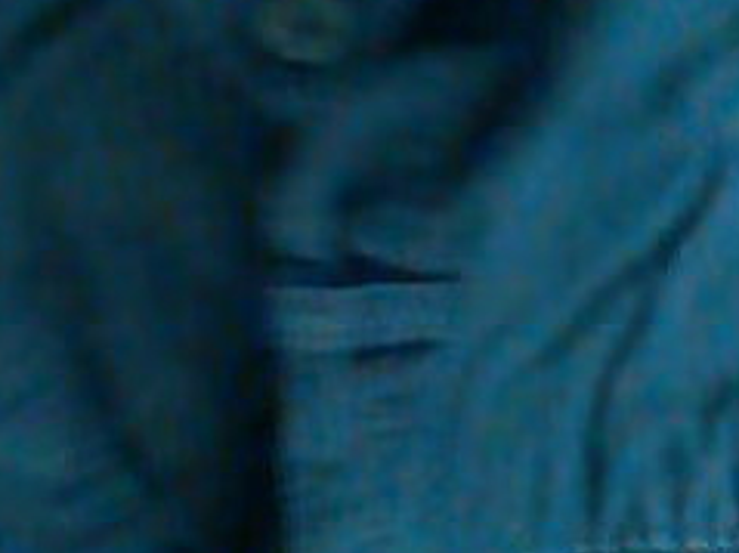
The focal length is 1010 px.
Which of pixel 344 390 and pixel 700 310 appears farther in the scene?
pixel 700 310

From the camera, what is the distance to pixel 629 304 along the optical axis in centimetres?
23.4

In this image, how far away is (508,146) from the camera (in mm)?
222

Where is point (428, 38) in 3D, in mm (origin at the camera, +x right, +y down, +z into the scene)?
(12, -52, 224)

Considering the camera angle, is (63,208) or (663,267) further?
(663,267)

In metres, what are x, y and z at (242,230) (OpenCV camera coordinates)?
(-0.028, -0.010, 0.215)

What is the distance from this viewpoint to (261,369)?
0.700ft

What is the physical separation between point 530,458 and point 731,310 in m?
0.06

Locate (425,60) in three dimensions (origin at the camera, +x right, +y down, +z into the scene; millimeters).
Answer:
(12, -47, 223)

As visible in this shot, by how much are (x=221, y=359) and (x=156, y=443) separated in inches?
0.89

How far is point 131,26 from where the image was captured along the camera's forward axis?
0.705 feet

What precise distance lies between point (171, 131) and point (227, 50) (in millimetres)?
21

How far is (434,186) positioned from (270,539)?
0.08 metres

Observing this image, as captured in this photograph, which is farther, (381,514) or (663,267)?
(663,267)

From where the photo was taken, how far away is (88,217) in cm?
21.1

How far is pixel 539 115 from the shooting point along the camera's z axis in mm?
223

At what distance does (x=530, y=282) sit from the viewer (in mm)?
226

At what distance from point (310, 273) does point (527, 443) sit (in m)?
0.06

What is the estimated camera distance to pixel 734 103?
0.781 ft

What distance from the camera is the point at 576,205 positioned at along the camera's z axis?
228 millimetres
